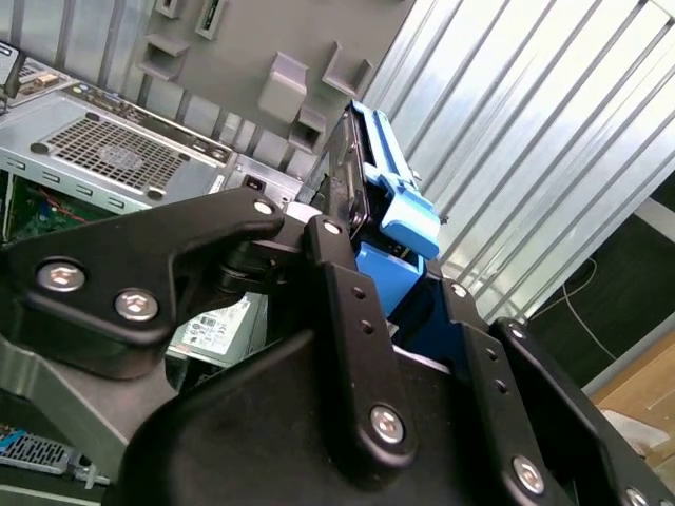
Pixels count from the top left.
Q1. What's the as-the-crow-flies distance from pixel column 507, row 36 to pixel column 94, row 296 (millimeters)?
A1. Roughly 460 mm in a straight line.

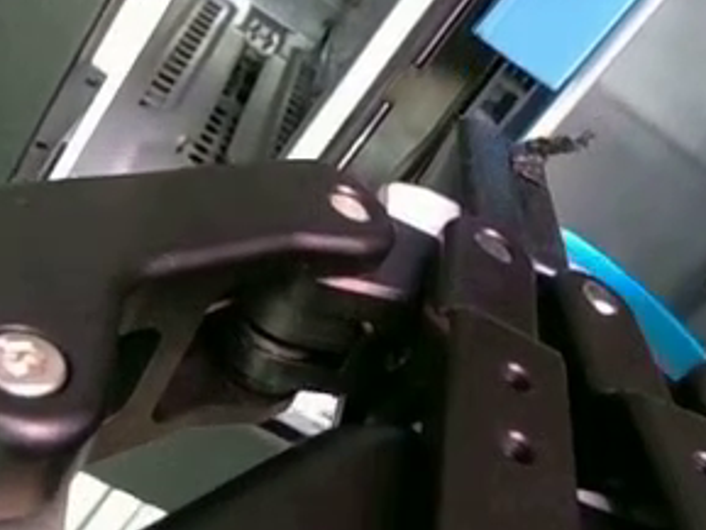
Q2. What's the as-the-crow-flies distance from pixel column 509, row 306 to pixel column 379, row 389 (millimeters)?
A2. Roughly 17 mm in a straight line.

